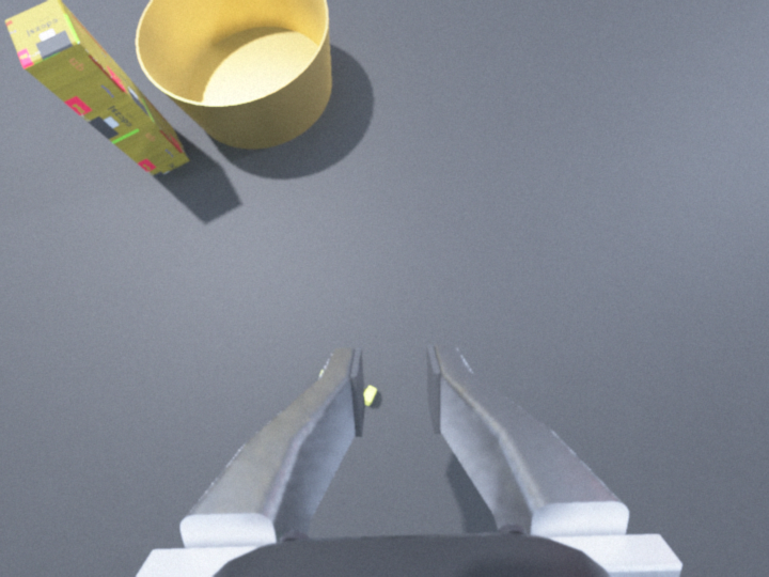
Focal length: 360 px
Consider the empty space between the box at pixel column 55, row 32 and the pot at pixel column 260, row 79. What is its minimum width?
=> 1 cm.
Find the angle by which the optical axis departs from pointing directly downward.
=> 15°.
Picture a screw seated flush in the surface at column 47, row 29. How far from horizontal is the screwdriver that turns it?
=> 90°.
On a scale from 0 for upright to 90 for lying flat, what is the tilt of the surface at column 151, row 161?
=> 0°.
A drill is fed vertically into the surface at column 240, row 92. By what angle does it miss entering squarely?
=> 0°.
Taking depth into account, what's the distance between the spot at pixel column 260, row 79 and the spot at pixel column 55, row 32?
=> 13 cm.
